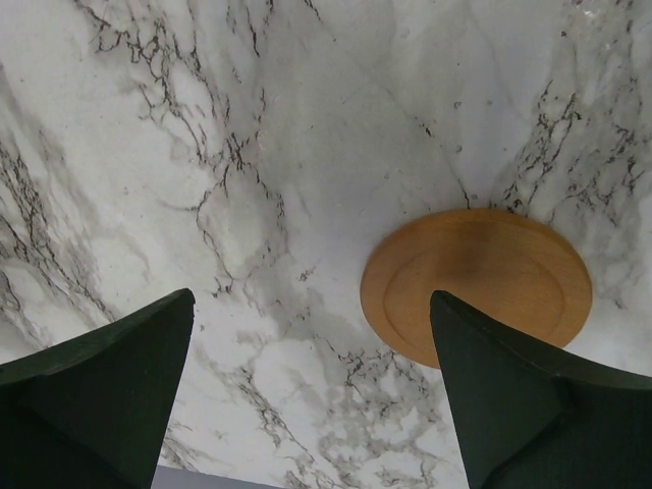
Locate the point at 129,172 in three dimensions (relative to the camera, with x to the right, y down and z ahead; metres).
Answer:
(-0.085, -0.033, 0.168)

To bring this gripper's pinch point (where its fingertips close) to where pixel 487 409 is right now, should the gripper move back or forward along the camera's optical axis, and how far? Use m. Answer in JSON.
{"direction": "back", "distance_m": 0.052}

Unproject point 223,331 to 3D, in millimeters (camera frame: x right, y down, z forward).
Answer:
(-60, 47, 226)

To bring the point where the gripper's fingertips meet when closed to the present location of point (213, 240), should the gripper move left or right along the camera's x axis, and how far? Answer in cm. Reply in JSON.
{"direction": "left", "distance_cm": 4.6}

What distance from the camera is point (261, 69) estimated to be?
0.129 m

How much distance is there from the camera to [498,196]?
0.455 ft

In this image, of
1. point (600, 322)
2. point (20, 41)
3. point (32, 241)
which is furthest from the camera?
point (32, 241)

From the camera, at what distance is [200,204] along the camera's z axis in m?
0.171

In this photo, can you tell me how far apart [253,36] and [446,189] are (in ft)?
0.268

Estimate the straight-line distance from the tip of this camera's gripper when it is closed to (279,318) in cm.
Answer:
6.4

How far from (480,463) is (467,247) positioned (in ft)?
0.241

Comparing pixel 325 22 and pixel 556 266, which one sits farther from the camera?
pixel 556 266

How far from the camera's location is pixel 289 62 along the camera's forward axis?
12.6 centimetres

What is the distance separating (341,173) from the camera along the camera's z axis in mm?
147

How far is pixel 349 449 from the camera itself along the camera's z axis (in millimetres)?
285

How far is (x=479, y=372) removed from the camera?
102 millimetres

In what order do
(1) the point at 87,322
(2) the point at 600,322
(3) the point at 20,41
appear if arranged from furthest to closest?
1. (1) the point at 87,322
2. (2) the point at 600,322
3. (3) the point at 20,41

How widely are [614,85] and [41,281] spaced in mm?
288

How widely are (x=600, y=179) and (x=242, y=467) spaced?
13.82 inches

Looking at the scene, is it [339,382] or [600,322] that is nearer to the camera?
[600,322]

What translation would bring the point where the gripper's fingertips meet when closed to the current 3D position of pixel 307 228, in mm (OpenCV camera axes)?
(-2, -27, 17)

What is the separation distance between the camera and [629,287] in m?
0.150

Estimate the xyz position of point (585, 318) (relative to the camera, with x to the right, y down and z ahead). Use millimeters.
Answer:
(101, 27, 156)

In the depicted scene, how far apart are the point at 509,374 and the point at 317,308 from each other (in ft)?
0.393

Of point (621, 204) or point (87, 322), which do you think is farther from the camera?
point (87, 322)

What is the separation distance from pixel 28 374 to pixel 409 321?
0.460ft

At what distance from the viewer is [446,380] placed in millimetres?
131
